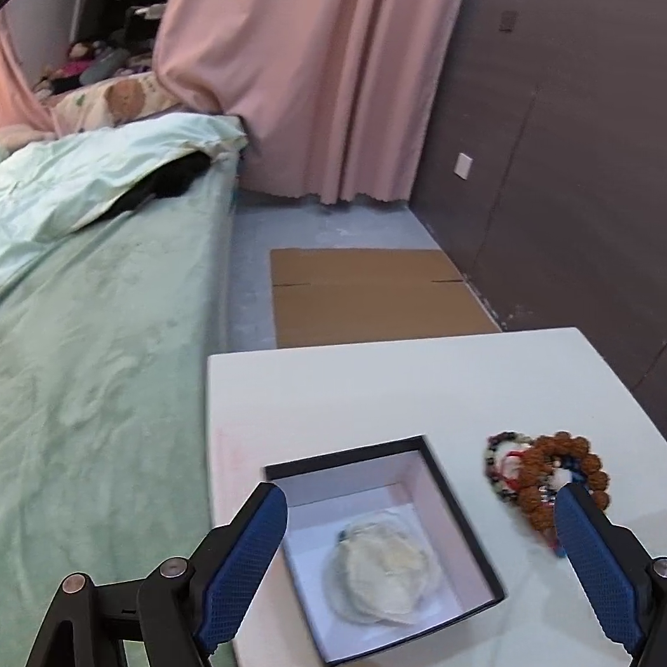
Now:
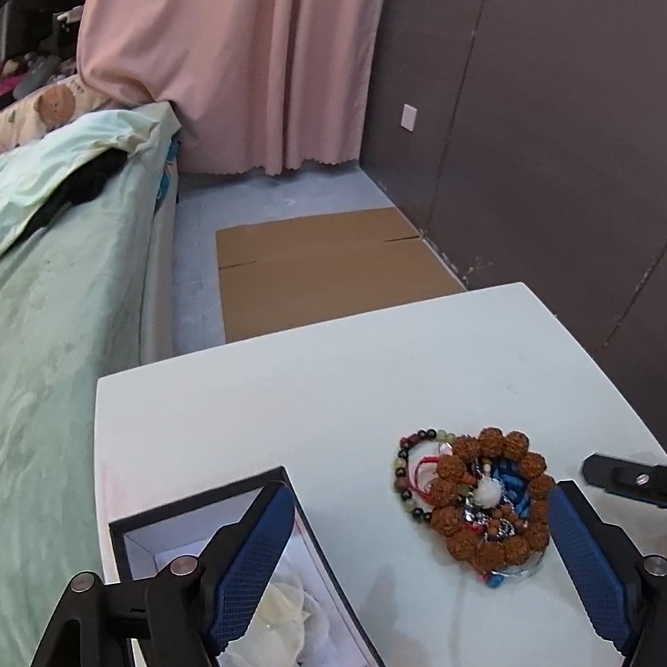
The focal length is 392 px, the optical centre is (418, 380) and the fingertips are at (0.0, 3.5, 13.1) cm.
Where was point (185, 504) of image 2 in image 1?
[331, 460]
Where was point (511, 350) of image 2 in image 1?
[568, 380]
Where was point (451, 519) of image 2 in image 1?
[536, 495]
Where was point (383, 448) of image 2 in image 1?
[471, 445]
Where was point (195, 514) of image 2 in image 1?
[341, 470]
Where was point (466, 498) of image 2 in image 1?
[543, 484]
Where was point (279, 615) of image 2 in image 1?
[397, 565]
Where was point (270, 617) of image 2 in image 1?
[390, 565]
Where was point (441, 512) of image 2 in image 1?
[528, 490]
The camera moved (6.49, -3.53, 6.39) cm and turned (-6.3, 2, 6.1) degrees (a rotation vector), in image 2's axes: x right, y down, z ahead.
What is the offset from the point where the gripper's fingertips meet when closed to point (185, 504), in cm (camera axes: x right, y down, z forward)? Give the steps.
In image 1: (331, 460)
Lens distortion: too large to triangulate
Depth by eye ≈ 16.6 cm
Right of the camera ≈ -11.8 cm
Down from the camera ≈ 6.3 cm
From the fingertips = (right, down, depth) - fingertips = (-11.8, 6.3, 16.6) - (0.0, 3.5, 13.1) = (-11.8, 2.8, 3.5) cm
If I closed now, would that point be between the fingertips? no
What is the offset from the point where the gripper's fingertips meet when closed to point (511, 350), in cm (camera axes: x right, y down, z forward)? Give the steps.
In image 1: (568, 380)
Lens distortion: too large to triangulate
Depth by eye ≈ 35.1 cm
Right of the camera ≈ 8.5 cm
Down from the camera ≈ -2.7 cm
From the fingertips = (right, down, depth) - fingertips = (8.5, -2.7, 35.1) - (0.0, 3.5, 13.1) = (8.5, -6.2, 22.0) cm
If I closed now, would that point be between the fingertips? no
